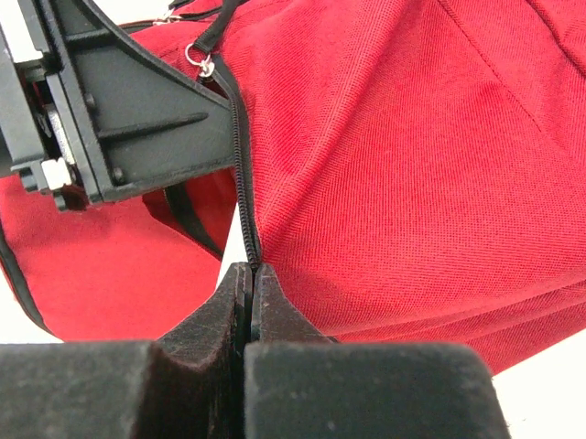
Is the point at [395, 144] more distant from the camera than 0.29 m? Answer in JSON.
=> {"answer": false}
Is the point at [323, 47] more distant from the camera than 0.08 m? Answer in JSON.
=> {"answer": true}
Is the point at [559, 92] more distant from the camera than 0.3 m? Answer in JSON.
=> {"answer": false}
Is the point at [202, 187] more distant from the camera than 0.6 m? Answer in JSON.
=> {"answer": false}
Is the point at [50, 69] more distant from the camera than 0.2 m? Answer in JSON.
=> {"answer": false}
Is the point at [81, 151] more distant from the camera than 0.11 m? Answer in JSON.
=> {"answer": true}
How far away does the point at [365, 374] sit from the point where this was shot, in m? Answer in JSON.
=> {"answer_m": 0.032}
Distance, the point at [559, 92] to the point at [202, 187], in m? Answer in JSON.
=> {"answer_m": 0.212}
